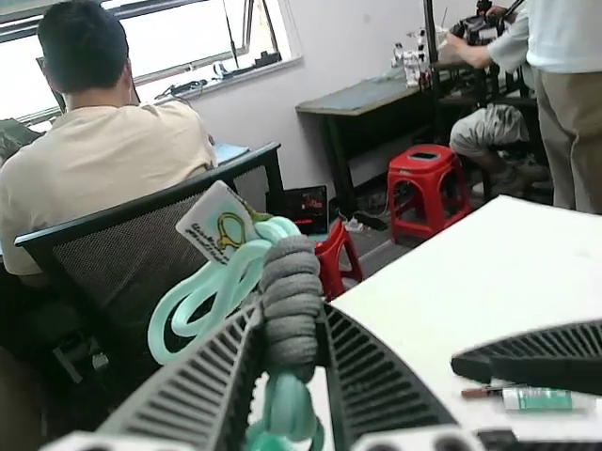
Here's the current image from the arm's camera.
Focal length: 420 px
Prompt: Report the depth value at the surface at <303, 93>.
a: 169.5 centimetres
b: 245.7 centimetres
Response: b

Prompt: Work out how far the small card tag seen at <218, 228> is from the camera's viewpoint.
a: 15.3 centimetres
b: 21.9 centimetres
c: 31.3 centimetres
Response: a

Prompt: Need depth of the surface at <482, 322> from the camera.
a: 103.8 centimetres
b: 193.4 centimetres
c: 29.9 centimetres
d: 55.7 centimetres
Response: d

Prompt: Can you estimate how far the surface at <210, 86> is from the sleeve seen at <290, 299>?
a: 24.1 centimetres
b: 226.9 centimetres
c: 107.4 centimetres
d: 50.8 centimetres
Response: b

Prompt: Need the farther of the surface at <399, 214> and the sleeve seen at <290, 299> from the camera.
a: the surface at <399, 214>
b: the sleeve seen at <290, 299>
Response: a

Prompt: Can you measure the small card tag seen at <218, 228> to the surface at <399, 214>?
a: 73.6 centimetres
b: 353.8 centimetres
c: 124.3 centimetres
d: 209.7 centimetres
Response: d

